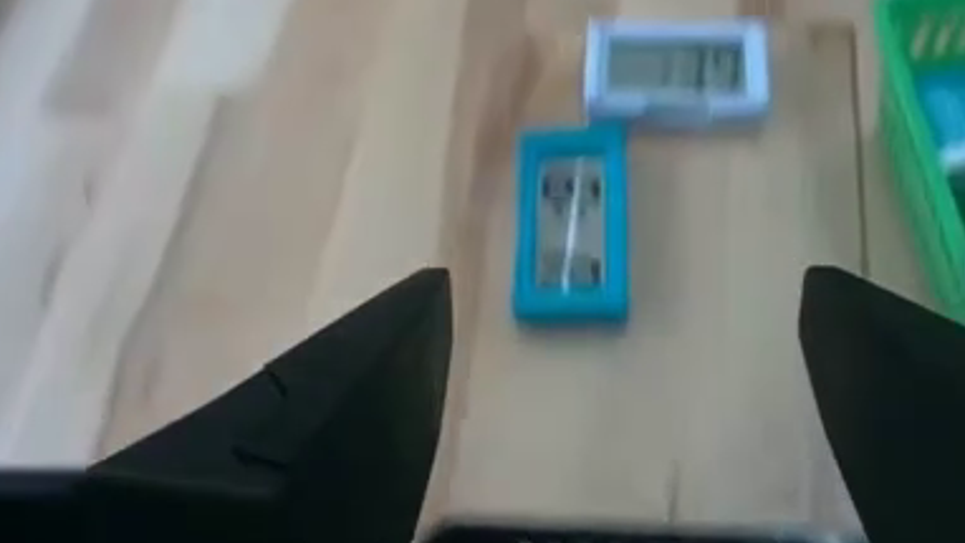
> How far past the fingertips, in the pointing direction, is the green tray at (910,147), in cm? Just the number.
11.3
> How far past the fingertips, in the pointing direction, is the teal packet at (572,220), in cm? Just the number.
13.4
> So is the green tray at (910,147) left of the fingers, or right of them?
right
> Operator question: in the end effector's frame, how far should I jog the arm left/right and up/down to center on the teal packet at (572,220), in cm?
left by 0.6, then down by 5.0
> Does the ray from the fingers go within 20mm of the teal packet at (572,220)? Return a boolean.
False
